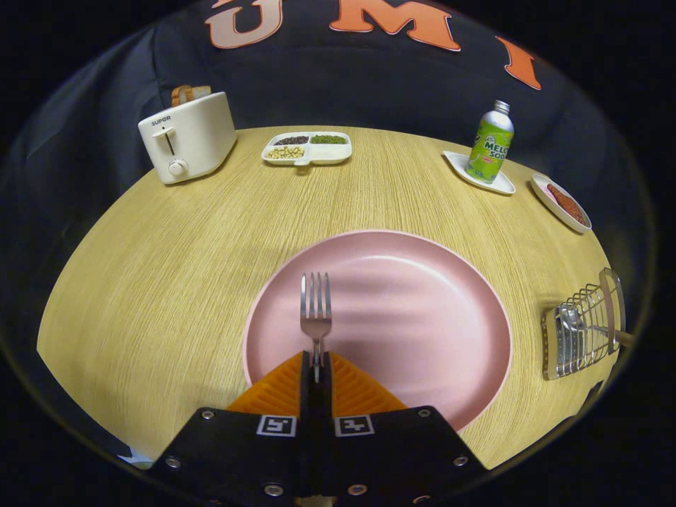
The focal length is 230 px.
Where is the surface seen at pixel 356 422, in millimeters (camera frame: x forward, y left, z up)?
(60, -9, -69)

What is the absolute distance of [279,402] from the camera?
0.079 m

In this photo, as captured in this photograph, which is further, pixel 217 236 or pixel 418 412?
pixel 217 236

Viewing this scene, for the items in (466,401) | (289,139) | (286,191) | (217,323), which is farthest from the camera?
(289,139)

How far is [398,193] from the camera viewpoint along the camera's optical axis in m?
0.302

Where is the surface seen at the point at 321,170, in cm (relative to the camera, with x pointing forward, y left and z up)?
(34.1, 2.4, 15.1)

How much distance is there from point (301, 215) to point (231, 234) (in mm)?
86

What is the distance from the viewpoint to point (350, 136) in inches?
18.24

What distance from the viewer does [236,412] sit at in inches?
2.36

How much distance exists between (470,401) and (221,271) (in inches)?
10.07

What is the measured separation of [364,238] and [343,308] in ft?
0.243

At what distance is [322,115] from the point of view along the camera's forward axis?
0.568m

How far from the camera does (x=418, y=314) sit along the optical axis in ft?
0.581

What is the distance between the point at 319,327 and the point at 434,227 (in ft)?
0.627

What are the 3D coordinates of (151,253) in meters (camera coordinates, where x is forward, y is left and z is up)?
(0.218, 0.229, 0.004)

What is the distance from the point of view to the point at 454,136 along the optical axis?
21.18 inches

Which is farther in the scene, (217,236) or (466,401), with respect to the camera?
(217,236)

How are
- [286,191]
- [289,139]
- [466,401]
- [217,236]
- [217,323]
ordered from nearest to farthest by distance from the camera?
[466,401], [217,323], [217,236], [286,191], [289,139]

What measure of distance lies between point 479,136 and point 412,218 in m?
0.240

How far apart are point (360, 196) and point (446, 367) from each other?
0.244 meters

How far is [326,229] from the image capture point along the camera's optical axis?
24.8 cm

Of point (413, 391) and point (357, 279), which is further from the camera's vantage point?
point (357, 279)

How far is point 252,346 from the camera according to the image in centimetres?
13.4
